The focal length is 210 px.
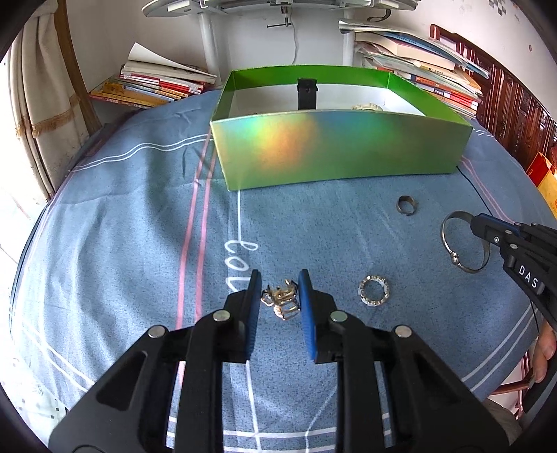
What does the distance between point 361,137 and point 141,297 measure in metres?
0.222

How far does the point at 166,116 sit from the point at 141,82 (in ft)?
0.421

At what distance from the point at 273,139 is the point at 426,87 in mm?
448

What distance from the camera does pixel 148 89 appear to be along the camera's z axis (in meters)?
0.350

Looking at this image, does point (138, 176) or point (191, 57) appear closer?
point (138, 176)

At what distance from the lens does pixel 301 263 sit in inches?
5.97

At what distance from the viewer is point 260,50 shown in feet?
1.456

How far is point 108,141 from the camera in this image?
1.101ft

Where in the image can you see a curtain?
(38, 104)

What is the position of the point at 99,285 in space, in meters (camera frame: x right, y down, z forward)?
(-0.166, 0.060, 0.140)

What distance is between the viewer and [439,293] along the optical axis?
0.122 meters

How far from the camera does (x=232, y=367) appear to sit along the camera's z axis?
106 mm

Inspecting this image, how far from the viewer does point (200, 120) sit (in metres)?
0.310

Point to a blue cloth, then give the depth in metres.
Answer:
[115, 216], 0.192 metres

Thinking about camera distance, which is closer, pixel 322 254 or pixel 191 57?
pixel 322 254

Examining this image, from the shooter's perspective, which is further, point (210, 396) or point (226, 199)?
point (226, 199)

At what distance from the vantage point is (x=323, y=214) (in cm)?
17.8

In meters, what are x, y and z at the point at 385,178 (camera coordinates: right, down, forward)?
(0.113, -0.044, 0.201)

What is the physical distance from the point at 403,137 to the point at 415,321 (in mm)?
156
